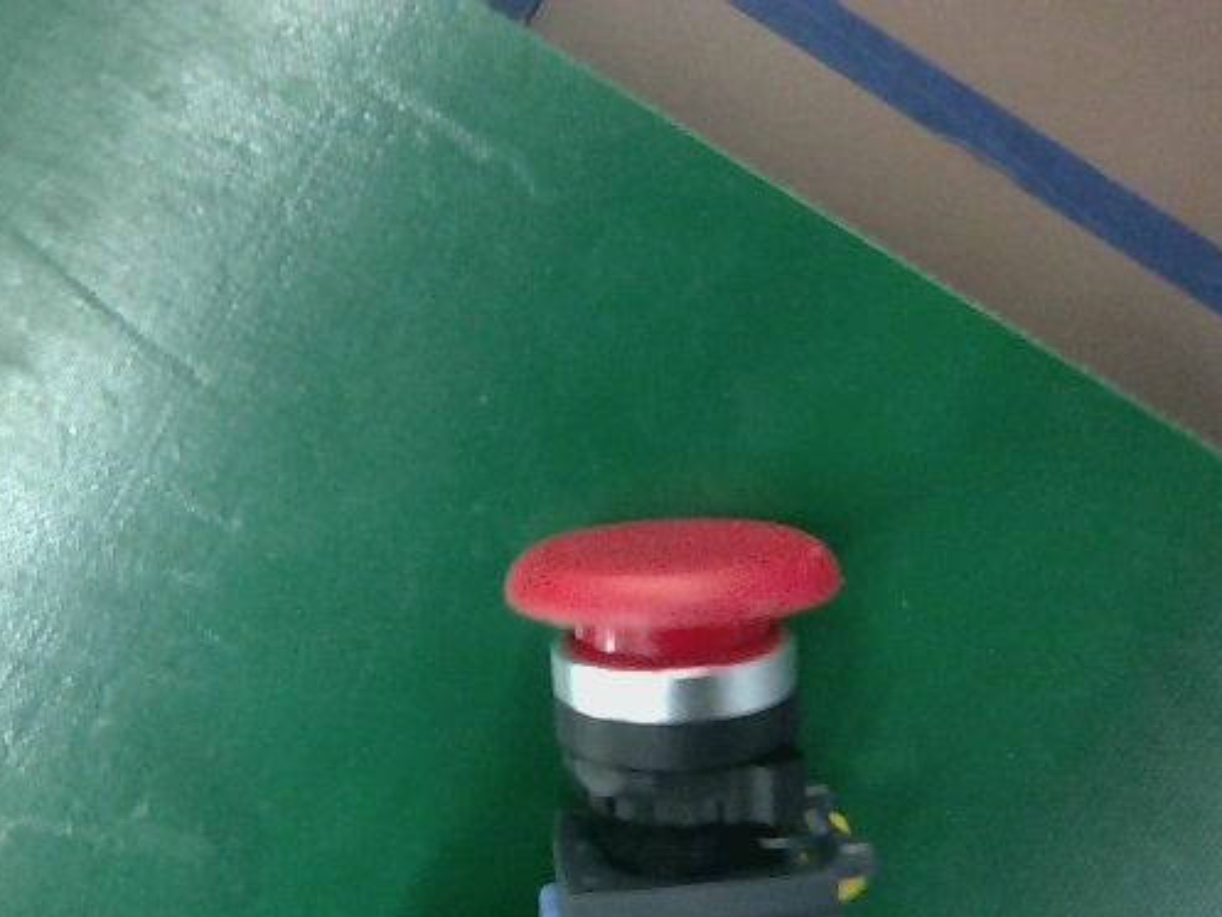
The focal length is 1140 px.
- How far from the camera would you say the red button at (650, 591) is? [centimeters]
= 13.4
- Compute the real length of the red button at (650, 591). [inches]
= 1.6
